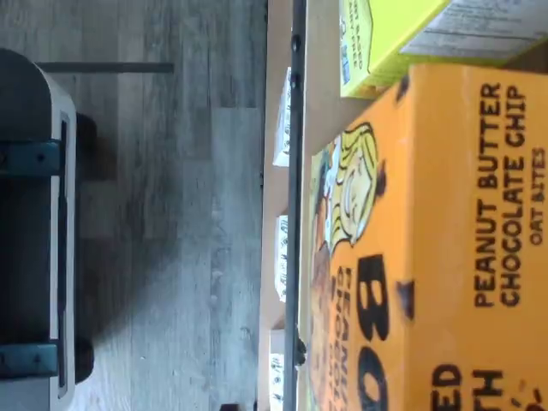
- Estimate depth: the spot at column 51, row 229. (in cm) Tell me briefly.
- I'd say 63 centimetres.
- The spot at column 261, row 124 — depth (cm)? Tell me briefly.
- I'd say 98 centimetres.
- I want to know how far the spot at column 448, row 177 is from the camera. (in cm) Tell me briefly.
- About 11 centimetres.
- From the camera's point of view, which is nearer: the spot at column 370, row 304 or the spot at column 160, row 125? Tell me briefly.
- The spot at column 370, row 304 is nearer the lens.
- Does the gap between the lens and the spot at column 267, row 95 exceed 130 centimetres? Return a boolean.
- False
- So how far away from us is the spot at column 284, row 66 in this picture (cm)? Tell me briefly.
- Close to 90 centimetres.
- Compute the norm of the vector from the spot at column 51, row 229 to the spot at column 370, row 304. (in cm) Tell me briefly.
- Somewhere around 59 centimetres.
